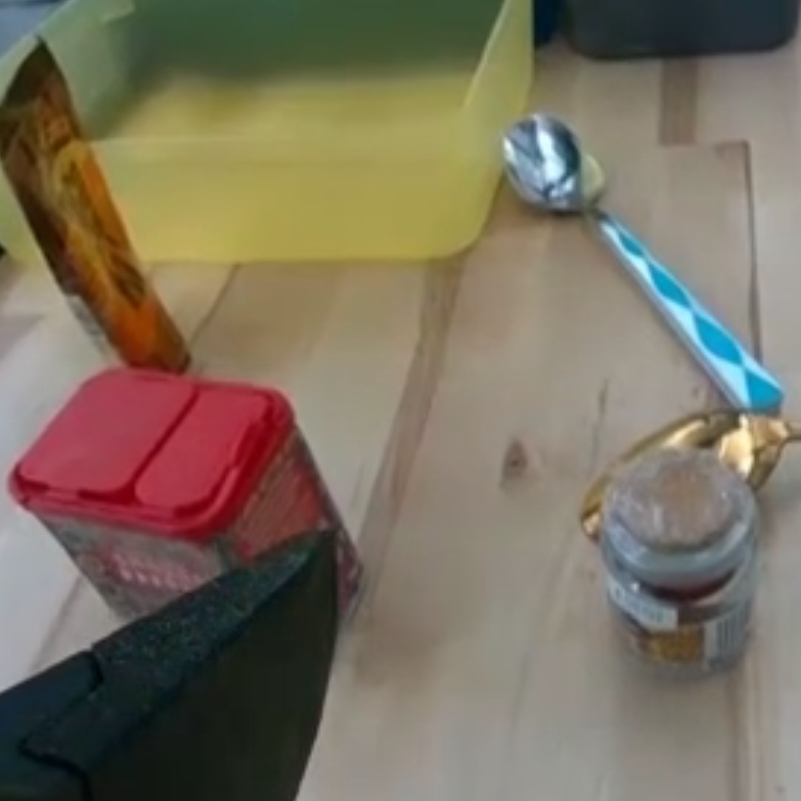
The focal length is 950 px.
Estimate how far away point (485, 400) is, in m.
0.347
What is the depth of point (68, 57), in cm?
50.2
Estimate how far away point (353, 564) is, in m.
0.295
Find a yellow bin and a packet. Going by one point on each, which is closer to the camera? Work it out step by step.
Yellow bin: pixel (303, 83), depth ≈ 54.5 cm
Packet: pixel (42, 145), depth ≈ 31.3 cm
Depths: 31.3 < 54.5
Closer: packet
